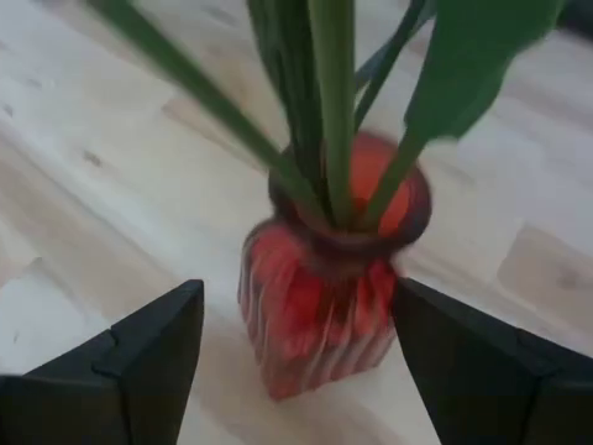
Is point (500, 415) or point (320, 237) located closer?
point (500, 415)

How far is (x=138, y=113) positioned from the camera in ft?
0.814

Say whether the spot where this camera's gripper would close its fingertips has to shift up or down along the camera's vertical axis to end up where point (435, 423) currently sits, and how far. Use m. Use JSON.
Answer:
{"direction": "down", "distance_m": 0.024}

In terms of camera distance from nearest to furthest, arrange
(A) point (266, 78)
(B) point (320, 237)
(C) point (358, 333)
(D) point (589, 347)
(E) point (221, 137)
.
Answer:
(B) point (320, 237) < (C) point (358, 333) < (D) point (589, 347) < (E) point (221, 137) < (A) point (266, 78)

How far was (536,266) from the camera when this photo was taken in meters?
0.212

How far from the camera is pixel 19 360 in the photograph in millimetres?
168

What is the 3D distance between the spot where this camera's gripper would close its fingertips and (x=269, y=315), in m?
0.022

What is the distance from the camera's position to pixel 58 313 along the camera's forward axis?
180 millimetres

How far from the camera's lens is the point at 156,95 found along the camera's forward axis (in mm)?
257

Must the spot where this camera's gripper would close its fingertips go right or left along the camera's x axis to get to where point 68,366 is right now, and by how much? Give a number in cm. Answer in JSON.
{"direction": "left", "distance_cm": 3.5}

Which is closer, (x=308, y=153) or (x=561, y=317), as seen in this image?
(x=308, y=153)

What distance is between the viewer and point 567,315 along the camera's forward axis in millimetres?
199

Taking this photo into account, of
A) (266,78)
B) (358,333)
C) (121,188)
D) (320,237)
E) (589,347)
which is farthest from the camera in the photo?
(266,78)

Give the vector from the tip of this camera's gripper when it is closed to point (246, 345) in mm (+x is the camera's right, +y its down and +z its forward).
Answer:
(-23, 37, 70)

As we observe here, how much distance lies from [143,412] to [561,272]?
21.4 centimetres

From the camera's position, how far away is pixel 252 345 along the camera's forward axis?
0.177m

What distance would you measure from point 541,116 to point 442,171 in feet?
0.278

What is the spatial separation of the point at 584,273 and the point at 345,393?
13.7cm

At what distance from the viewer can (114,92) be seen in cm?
25.7

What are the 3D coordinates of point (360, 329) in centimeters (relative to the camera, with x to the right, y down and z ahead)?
(1.9, 3.3, 12.5)

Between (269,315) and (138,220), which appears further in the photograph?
(138,220)

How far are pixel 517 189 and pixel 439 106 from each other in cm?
19.2

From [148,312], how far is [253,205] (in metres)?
0.141

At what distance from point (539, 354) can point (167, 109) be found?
0.240 m

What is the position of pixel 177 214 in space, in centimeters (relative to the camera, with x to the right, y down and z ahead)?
(-6.5, -0.4, 21.2)

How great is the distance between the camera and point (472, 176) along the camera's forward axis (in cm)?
23.9

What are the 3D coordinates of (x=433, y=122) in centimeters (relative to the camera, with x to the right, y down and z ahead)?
(2.4, -1.8, 7.4)
